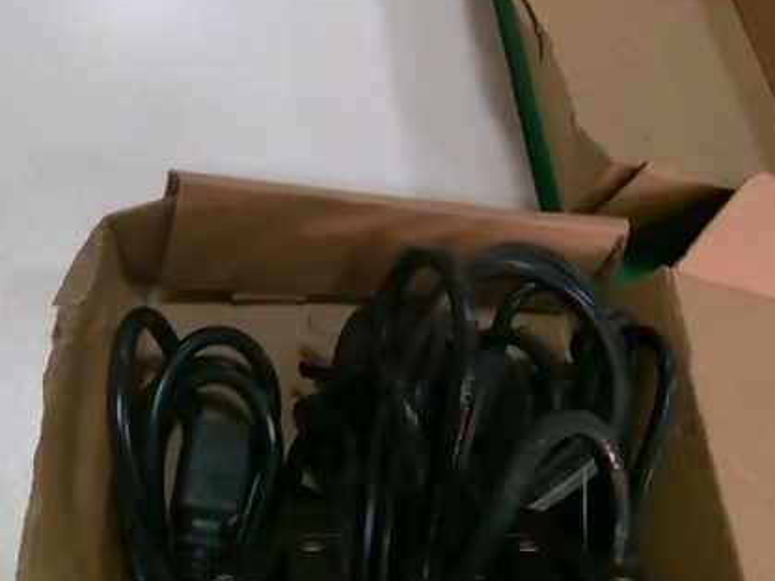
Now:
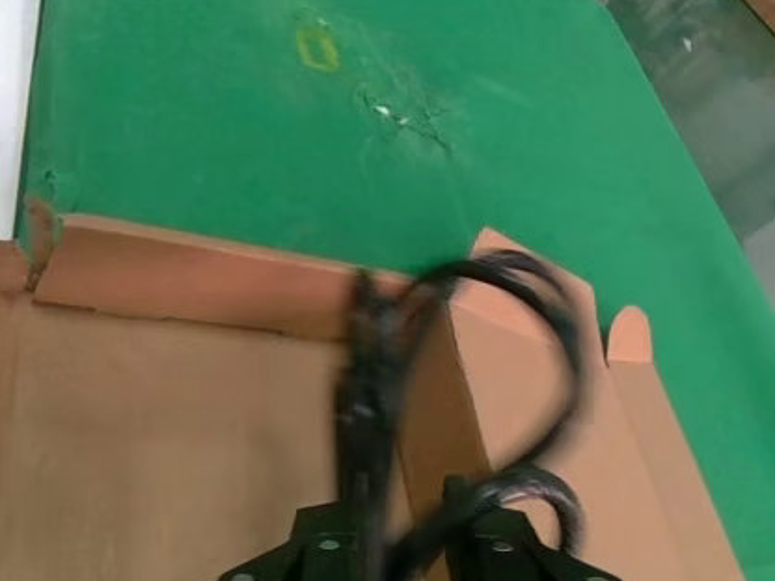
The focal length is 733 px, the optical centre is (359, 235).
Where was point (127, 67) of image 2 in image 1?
out of view
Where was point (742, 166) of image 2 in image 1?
out of view
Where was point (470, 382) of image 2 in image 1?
out of view
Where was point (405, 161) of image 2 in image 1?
out of view
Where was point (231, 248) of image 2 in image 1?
out of view
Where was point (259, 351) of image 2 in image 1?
out of view
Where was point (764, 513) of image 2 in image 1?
out of view
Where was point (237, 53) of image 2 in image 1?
out of view
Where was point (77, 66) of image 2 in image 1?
out of view
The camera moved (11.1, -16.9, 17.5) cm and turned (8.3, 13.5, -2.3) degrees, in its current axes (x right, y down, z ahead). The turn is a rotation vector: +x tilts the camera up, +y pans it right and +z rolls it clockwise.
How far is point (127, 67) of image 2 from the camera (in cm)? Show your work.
Match in image 1: out of view, so can't triangulate
Depth ≈ 40.0 cm
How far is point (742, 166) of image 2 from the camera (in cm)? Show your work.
Match in image 1: out of view, so can't triangulate
Depth ≈ 297.9 cm
